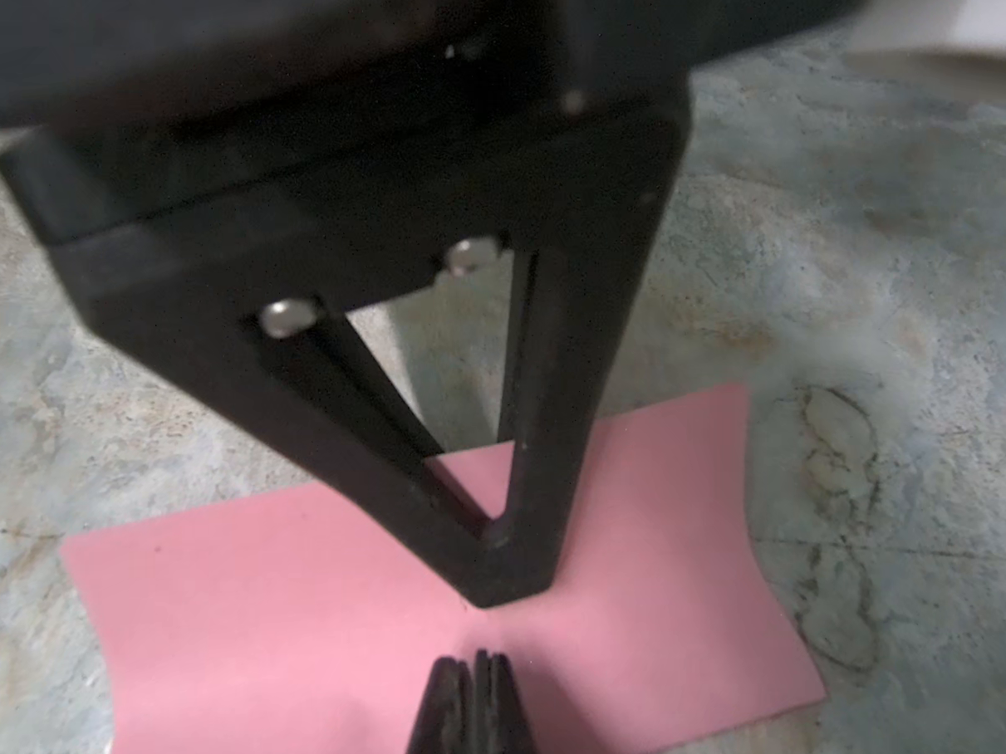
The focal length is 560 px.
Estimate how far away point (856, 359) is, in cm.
12.6
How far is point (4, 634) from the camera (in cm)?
11.2
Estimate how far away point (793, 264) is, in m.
0.14
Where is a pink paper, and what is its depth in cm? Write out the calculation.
Pixel: (273, 625)
Edge pixels: (115, 717), (757, 568)
Size in pixels = √((757 − 115)² + (717 − 568)²) = 659 px
Physical size ≈ 12.0 cm
Depth = focal length × physical size / size in pixels = 560 × 12.0 / 659 = 10.2 cm
